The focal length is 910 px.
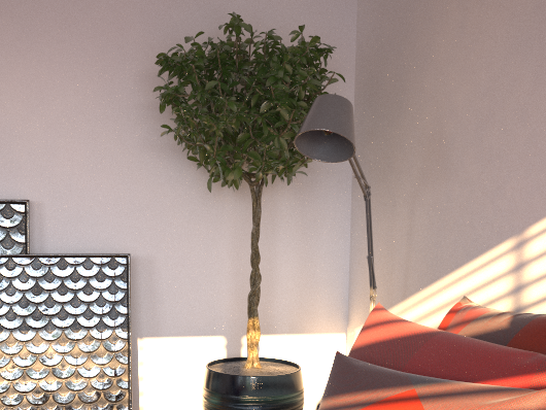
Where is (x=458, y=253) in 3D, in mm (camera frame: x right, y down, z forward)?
(665, 178, 3308)

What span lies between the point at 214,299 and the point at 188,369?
348mm

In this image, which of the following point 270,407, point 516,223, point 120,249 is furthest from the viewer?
point 120,249

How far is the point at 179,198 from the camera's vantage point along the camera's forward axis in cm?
414

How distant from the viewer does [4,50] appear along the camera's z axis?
12.8 feet

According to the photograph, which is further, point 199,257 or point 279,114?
point 199,257

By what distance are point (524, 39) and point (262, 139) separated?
1.11m

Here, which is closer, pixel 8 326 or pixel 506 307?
pixel 506 307

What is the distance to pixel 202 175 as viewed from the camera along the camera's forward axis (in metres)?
4.17

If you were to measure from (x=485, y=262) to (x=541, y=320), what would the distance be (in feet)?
2.43

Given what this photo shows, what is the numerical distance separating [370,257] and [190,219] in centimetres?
103

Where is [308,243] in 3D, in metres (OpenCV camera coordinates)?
(0.17, 0.18, 4.31)

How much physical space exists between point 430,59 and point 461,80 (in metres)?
0.28

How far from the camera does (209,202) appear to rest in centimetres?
418

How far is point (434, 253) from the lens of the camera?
11.5 feet

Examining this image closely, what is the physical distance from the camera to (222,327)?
13.8ft

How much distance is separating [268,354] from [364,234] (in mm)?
723

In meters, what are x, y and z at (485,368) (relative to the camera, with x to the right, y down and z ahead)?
(0.51, 0.39, 2.20)

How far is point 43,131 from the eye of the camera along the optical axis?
13.0 feet

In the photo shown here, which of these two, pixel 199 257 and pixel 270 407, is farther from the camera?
pixel 199 257

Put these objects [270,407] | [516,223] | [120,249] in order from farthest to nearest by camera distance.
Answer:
[120,249] → [270,407] → [516,223]

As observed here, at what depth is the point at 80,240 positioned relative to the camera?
13.2 feet

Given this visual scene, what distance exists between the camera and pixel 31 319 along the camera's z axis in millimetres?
3782
